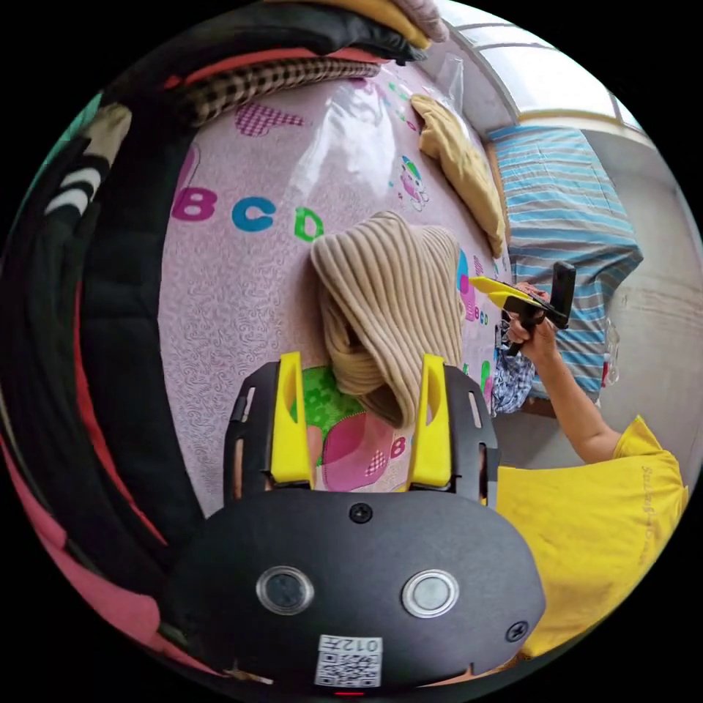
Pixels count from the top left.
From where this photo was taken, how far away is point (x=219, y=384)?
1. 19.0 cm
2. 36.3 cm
1
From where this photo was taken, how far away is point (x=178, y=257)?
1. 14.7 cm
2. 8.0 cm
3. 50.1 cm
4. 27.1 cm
1
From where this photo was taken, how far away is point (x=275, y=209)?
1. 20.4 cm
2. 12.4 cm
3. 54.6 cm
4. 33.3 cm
1
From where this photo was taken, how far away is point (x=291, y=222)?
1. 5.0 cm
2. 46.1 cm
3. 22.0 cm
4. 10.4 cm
3
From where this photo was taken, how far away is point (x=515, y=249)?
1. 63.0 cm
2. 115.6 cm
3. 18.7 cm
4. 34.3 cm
2
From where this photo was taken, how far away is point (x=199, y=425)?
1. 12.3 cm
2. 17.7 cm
2
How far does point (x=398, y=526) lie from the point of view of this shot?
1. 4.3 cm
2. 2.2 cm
1
